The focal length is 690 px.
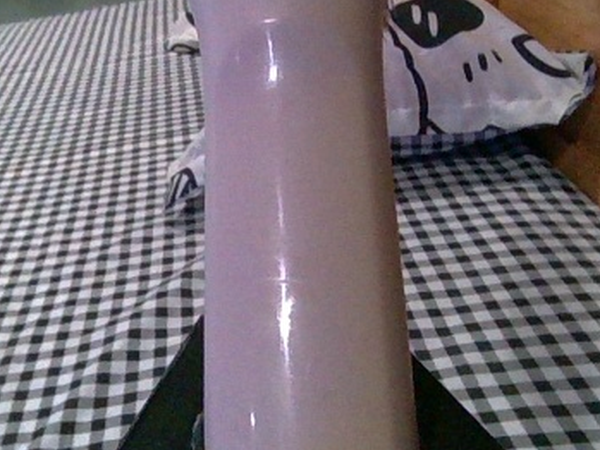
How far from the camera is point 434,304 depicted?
54.6cm

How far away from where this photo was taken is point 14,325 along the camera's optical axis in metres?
0.57

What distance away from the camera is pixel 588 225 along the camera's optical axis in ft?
2.02

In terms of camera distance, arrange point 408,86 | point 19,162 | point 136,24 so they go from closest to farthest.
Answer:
point 408,86 < point 19,162 < point 136,24

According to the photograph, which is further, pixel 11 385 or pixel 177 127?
pixel 177 127

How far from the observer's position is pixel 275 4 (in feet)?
0.29

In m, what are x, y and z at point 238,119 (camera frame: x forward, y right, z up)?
(0.087, -0.008, 0.014)

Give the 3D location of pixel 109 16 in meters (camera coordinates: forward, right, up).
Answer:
(1.472, -0.426, 0.467)

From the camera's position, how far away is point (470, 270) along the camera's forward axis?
0.58 metres

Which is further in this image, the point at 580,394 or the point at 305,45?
the point at 580,394

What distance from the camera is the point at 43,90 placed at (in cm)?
109.4

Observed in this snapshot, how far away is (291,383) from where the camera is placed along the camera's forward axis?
7.3 centimetres

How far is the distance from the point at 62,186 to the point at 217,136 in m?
0.75

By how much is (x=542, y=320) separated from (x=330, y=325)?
483 mm

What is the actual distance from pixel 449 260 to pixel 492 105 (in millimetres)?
141

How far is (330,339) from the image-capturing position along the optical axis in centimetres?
7.5

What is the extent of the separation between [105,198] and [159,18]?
775 mm

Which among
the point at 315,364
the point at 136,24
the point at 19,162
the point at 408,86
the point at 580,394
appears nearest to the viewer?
the point at 315,364

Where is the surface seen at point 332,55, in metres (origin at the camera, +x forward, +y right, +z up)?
(0.089, 0.004, 0.022)

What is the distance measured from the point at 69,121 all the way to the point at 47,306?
0.45m

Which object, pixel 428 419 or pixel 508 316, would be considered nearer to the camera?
pixel 428 419

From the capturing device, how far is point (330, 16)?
0.296ft

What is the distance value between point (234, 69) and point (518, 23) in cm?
67.5
